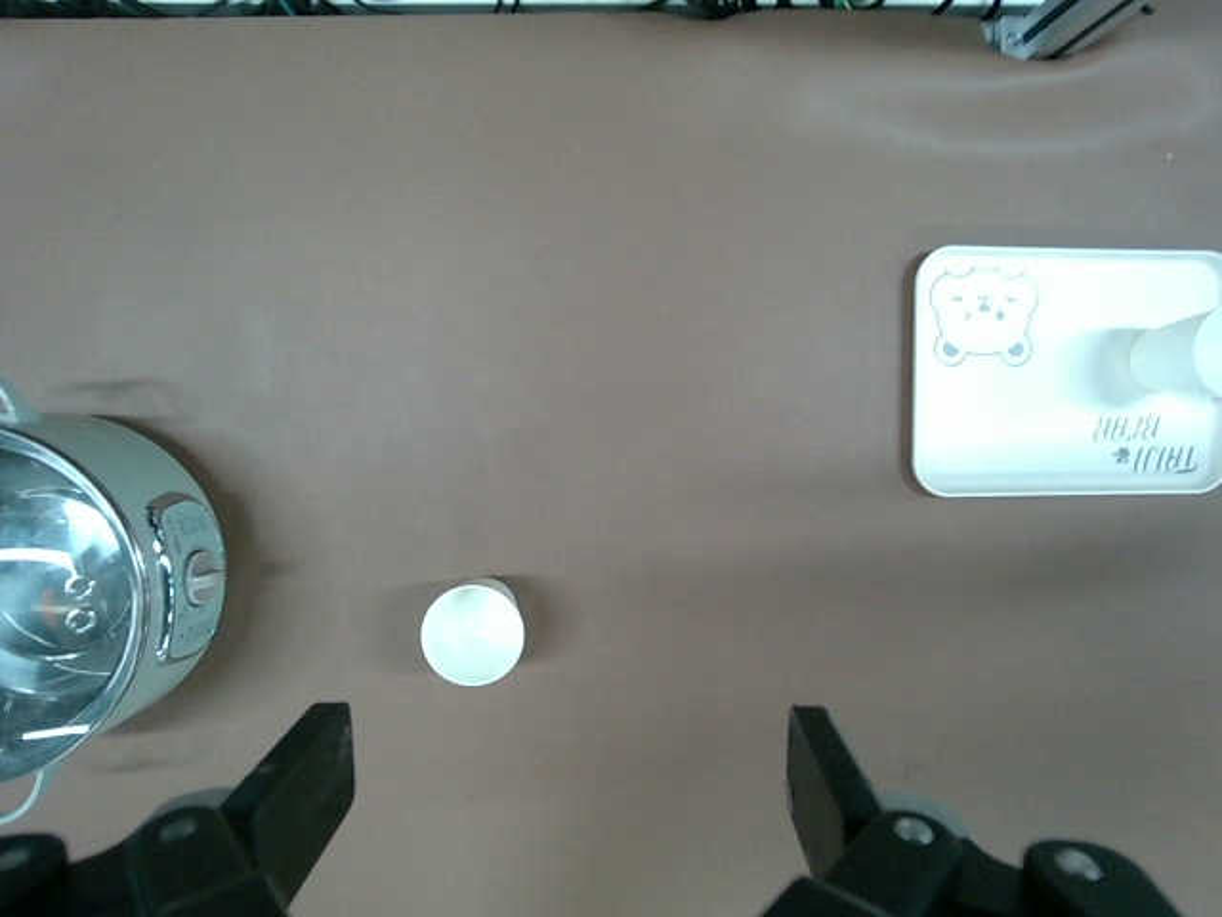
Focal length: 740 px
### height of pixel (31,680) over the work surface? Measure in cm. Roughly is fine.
8

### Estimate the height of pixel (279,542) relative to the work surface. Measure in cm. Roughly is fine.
0

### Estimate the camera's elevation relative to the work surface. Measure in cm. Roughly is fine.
64

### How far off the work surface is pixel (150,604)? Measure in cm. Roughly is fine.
13

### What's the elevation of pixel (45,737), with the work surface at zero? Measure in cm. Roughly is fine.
12

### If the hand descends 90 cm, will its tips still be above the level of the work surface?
Nope

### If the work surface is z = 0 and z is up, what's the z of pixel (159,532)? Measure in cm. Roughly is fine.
11

